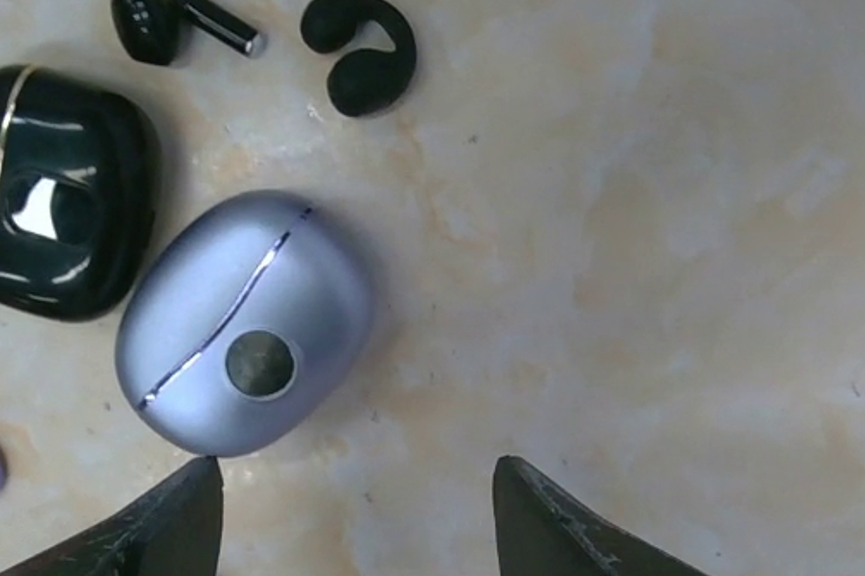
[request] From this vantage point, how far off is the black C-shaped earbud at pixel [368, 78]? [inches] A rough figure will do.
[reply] 6 inches.
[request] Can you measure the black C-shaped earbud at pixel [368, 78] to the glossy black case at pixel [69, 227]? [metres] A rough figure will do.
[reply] 0.07 metres.
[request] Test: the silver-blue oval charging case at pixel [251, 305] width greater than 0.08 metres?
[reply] No.
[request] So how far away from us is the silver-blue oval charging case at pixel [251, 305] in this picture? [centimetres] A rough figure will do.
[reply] 16 centimetres.
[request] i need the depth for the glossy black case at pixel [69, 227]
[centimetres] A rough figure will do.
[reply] 16 centimetres.
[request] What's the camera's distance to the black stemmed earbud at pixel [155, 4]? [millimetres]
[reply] 157 millimetres.
